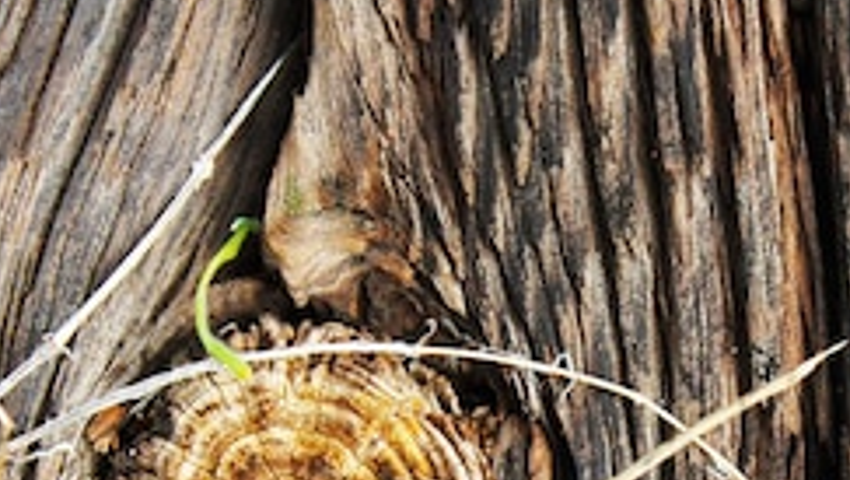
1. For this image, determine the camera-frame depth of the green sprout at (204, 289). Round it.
approx. 25cm
